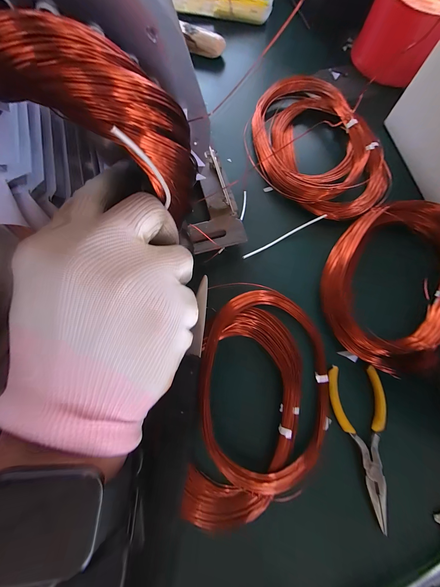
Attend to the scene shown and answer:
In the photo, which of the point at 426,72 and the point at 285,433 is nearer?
the point at 285,433

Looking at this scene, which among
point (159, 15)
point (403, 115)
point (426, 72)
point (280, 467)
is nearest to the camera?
point (159, 15)

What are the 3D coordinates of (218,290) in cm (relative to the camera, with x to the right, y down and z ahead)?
(-0.2, -0.3, 22.7)

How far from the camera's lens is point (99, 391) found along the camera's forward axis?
10.5 cm

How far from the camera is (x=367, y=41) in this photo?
0.283 meters

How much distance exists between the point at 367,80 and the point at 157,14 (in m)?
0.358

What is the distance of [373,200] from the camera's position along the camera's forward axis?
0.775 ft

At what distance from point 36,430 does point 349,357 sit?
0.231 meters

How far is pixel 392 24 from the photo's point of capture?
26.1cm

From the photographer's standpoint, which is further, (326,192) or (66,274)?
(326,192)

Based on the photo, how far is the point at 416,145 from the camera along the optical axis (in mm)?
254

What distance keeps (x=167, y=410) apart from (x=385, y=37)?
0.475m

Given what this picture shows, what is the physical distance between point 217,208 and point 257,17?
0.325 m

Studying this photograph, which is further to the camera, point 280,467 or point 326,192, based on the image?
point 326,192

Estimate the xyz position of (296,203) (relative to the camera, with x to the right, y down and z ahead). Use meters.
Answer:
(0.085, -0.101, 0.253)

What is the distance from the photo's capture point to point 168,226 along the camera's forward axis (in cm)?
13.0

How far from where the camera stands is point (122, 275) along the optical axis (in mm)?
108

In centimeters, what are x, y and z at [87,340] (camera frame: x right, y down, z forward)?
(-6.1, 2.2, 10.5)

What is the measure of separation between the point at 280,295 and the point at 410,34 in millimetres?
336

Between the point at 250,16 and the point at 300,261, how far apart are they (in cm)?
36.7

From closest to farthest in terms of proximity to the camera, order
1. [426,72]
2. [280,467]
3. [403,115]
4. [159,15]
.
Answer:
[159,15]
[280,467]
[426,72]
[403,115]

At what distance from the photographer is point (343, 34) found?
0.315 meters

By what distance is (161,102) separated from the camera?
0.087 metres
